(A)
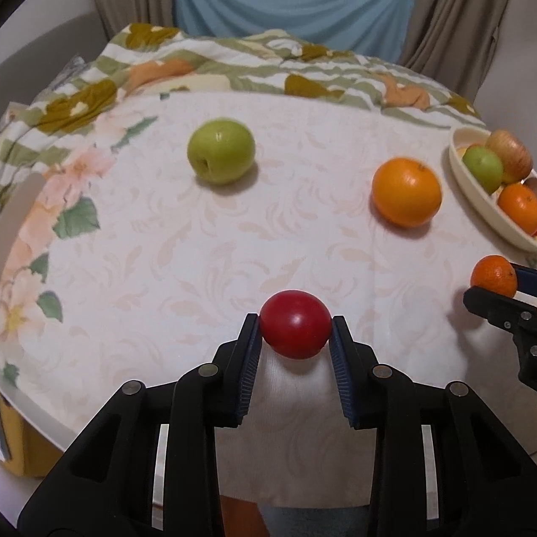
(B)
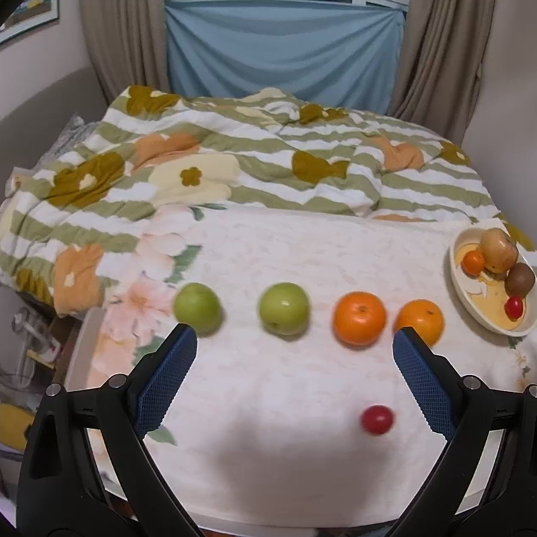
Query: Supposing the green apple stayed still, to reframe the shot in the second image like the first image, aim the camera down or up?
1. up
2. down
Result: 2
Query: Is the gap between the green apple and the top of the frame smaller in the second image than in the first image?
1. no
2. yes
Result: 1
